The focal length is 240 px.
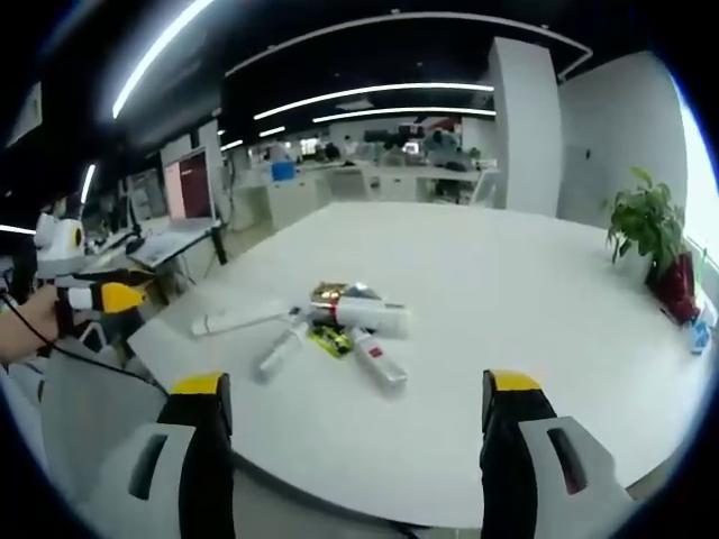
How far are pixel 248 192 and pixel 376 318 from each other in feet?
11.767

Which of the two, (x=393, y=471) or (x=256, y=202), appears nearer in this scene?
(x=393, y=471)

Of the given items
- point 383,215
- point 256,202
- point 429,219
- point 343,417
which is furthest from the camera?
point 256,202

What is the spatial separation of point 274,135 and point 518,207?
502.1 cm

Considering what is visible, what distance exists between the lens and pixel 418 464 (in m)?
0.180

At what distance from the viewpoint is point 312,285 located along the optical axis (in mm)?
522

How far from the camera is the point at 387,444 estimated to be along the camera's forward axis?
20.8cm

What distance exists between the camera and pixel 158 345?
35.5cm

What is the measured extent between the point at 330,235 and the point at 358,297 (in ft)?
1.303

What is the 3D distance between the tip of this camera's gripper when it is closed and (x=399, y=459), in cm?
15.9

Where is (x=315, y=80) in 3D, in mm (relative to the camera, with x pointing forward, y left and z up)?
(3271, 730, 3482)

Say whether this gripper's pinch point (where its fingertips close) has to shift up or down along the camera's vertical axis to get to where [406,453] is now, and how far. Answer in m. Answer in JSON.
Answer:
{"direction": "down", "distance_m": 0.139}

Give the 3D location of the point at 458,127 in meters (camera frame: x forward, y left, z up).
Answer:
(3.996, -2.175, 3.017)

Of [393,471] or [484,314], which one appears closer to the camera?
[393,471]

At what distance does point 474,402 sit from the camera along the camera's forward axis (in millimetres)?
235

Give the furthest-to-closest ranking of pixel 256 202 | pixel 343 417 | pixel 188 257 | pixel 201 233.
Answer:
pixel 256 202
pixel 188 257
pixel 201 233
pixel 343 417

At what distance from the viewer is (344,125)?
462.5 centimetres

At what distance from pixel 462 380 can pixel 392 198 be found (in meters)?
2.346

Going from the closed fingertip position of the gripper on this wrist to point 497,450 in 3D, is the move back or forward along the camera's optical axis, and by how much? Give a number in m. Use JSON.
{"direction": "back", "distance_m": 0.076}

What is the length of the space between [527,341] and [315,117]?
5.496m

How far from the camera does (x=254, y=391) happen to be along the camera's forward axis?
0.921 ft

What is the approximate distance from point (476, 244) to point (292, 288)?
0.531m

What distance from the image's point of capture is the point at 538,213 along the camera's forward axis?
7.051ft

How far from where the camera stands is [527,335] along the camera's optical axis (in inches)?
12.26

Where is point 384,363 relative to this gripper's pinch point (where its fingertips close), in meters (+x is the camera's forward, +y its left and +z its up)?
(0.153, -0.026, -0.060)

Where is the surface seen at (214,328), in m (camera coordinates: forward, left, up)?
(0.384, 0.266, -0.108)

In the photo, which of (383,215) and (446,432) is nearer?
(446,432)
